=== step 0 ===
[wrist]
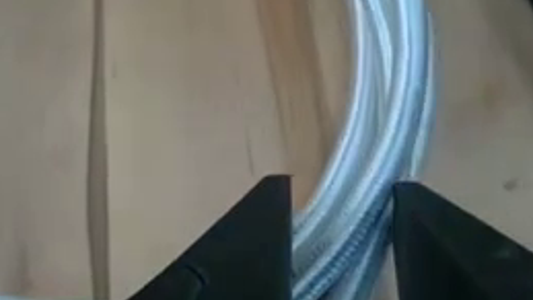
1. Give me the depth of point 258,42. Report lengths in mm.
137
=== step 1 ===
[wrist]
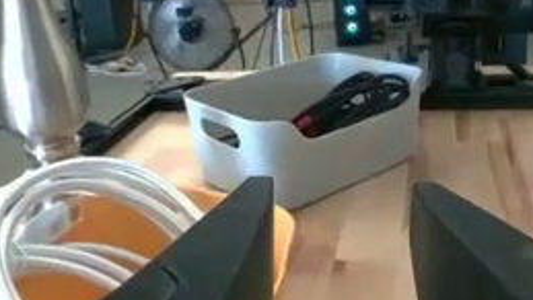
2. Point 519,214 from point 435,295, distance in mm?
325
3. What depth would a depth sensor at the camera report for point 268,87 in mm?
527
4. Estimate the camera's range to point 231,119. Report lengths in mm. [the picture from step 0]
130
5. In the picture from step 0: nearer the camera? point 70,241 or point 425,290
point 425,290
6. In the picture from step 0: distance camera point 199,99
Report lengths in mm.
130
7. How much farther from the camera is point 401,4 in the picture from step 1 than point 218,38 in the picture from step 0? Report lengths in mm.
461
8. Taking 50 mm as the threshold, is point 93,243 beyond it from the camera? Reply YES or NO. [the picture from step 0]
YES
